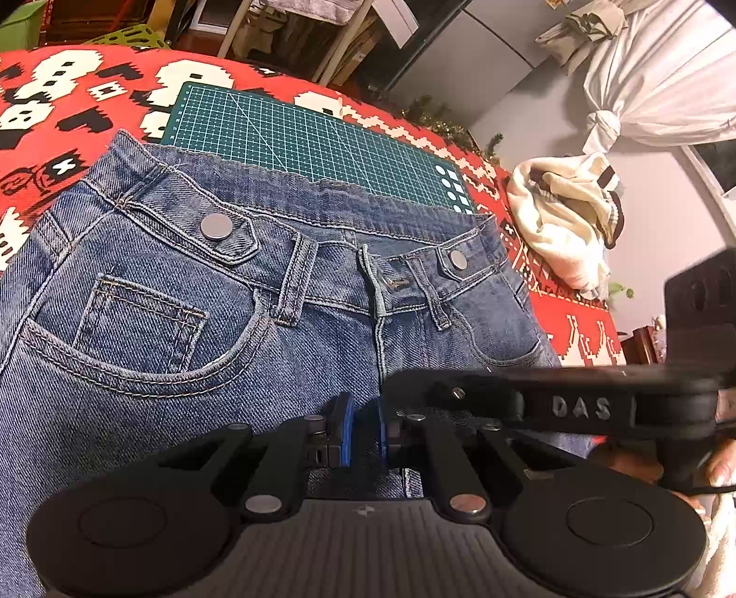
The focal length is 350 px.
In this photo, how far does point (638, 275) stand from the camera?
97.2 centimetres

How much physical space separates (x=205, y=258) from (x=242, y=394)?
2.60 inches

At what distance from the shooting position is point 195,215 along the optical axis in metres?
0.157

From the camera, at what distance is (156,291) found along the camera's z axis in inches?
5.14

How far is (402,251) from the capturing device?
9.25 inches

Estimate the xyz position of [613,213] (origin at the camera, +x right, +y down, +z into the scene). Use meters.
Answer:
(0.297, -0.109, 0.334)

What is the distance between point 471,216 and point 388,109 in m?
1.215

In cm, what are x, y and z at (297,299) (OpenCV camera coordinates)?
(-3.4, 0.0, 16.8)

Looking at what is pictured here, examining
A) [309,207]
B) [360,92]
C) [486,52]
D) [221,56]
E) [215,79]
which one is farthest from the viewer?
[360,92]

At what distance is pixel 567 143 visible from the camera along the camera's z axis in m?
1.212

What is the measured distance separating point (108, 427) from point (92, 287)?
0.061 meters

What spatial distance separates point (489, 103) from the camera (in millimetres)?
1420

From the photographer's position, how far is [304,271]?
177 millimetres

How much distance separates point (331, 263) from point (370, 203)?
0.257 feet

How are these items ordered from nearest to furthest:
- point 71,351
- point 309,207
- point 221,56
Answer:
1. point 71,351
2. point 309,207
3. point 221,56

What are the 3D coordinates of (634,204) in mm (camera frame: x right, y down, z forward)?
(994, -372, 978)

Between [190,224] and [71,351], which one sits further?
[190,224]

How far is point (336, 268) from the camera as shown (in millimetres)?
188

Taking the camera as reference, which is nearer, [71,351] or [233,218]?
[71,351]

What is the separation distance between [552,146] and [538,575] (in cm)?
164.2

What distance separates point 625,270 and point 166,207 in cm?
136.2

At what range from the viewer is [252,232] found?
17.0cm
